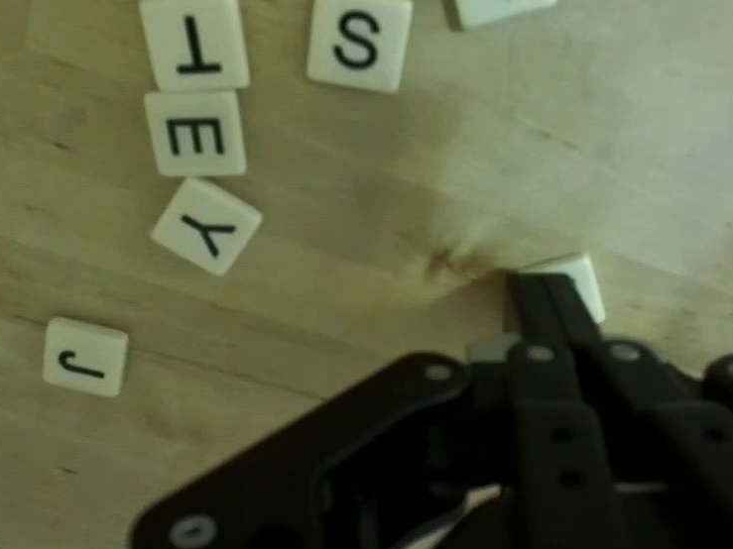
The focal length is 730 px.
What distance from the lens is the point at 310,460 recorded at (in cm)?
9.9

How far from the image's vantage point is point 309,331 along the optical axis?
0.183m

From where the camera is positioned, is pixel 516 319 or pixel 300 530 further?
pixel 516 319

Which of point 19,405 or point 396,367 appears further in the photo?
point 19,405

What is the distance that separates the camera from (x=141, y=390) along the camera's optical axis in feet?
0.639

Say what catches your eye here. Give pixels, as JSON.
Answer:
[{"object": "pale tile", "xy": [583, 281]}]

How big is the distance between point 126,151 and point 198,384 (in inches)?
2.54

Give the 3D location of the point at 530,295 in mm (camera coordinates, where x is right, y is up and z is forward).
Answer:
(35, -4, 153)

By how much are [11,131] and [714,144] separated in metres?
0.152

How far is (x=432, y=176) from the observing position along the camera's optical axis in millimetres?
160

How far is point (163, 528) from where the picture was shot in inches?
3.45

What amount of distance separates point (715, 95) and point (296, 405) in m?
0.126

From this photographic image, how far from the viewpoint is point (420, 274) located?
17.3cm

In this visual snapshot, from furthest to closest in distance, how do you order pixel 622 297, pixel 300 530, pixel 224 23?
pixel 622 297 > pixel 224 23 > pixel 300 530

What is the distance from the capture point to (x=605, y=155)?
0.510 feet

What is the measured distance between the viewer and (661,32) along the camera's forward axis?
0.142 meters

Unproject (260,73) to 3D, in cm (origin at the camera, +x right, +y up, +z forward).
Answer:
(-2.2, 4.2, 15.1)

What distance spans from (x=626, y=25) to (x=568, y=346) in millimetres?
65
